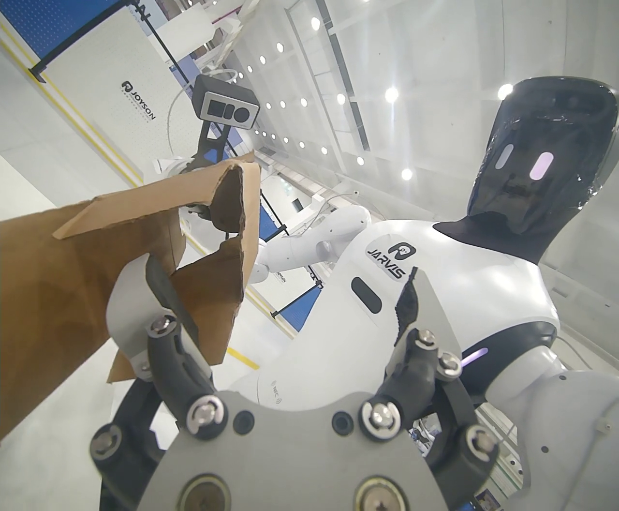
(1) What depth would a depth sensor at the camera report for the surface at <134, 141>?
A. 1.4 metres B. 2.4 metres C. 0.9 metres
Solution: B. 2.4 metres
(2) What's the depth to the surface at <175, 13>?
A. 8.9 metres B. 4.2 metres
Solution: B. 4.2 metres
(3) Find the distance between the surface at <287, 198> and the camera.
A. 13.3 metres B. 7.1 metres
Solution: B. 7.1 metres
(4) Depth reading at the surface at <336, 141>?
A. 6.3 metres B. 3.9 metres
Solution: A. 6.3 metres
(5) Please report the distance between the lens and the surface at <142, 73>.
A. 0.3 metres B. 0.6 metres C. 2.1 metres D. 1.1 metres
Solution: C. 2.1 metres
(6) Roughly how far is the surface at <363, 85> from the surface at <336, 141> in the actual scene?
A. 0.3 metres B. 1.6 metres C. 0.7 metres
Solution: B. 1.6 metres
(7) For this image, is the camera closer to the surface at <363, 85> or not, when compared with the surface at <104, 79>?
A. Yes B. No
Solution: B. No
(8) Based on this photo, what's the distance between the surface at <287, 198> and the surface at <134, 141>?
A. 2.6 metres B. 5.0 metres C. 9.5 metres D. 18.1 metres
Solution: B. 5.0 metres
